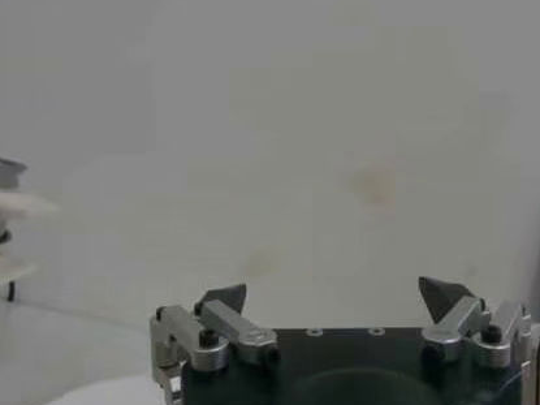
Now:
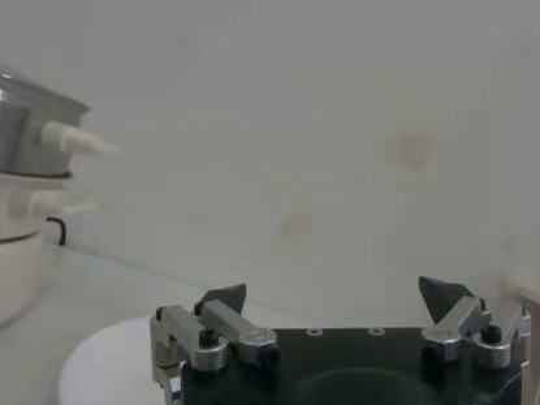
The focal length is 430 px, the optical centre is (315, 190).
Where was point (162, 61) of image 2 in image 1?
[113, 104]
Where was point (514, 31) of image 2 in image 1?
[465, 61]
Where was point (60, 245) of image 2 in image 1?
[9, 301]
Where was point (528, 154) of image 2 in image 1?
[487, 180]
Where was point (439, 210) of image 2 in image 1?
[402, 240]
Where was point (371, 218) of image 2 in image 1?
[335, 252]
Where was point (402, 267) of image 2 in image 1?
[369, 301]
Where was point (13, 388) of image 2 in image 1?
out of view
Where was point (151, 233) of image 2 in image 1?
[108, 282]
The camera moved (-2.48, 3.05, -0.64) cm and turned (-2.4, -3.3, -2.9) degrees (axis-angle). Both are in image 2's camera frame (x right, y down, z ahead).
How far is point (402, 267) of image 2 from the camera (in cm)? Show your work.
Same point in image 1: (369, 301)
Lens distortion: small
Corrected for the turn = (369, 301) rotated by (2.4, 3.3, 2.9) degrees = (388, 286)
Parallax in y = 286 - 267 = 19 px
Pixels from centre = 286 - 190 = 96 px
Depth = (focal length * move down - pixels from centre * move ahead) / parallax = (430 * 3.05 - 96 * (-0.64)) / 19 = (1311.5 - (-61.44)) / 19 = 1372.94 / 19 = 72.3 cm
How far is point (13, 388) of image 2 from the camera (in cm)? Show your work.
Same point in image 1: out of view, so can't triangulate
Depth by eye ~ 32.4 cm
